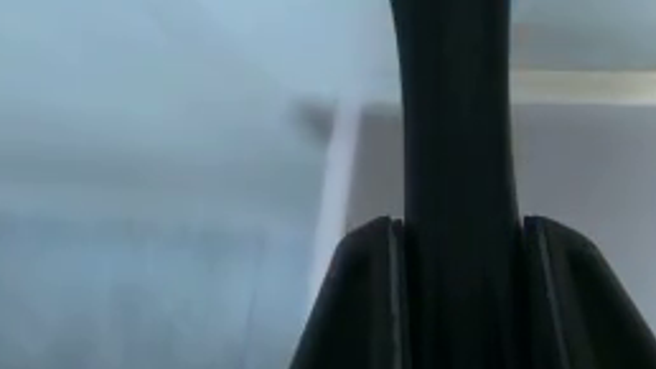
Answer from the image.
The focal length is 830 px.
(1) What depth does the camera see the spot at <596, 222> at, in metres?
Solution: about 0.624 meters
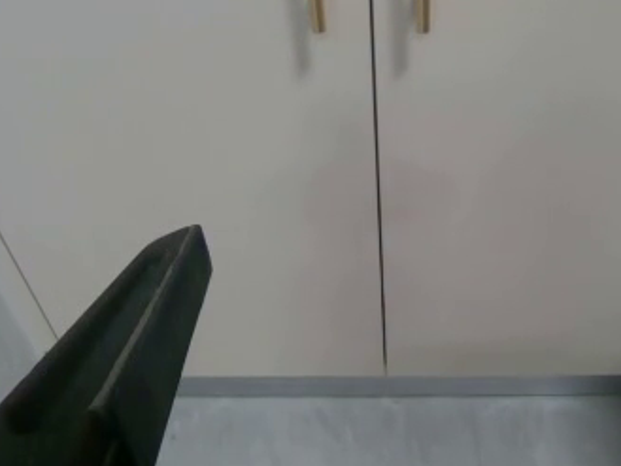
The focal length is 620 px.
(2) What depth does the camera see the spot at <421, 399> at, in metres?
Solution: about 0.852 meters
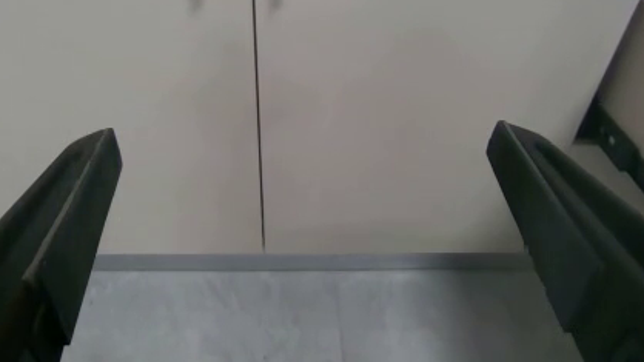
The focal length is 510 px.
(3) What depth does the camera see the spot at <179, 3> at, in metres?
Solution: about 0.501 meters
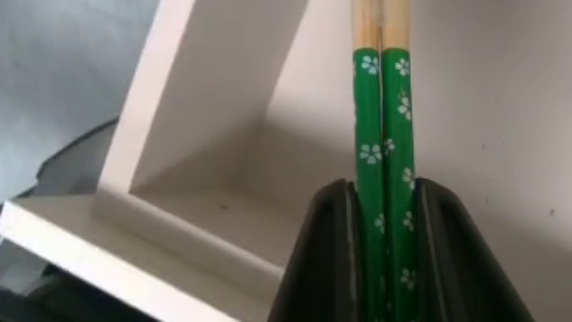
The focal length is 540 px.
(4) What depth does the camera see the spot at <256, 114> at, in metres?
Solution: about 0.411 meters
